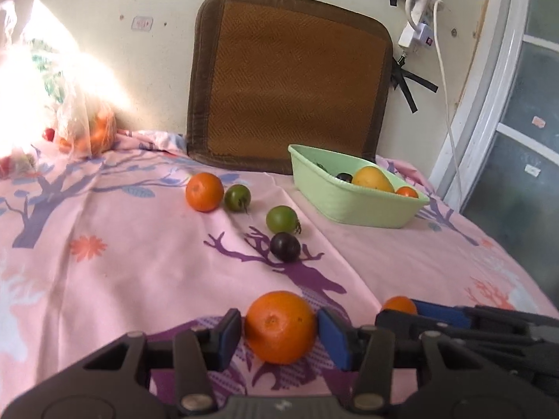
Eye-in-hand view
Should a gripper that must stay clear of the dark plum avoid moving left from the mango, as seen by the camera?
yes
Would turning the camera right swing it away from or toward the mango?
toward
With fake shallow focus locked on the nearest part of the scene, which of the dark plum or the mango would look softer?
the mango
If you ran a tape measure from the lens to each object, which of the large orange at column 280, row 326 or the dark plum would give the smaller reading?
the large orange
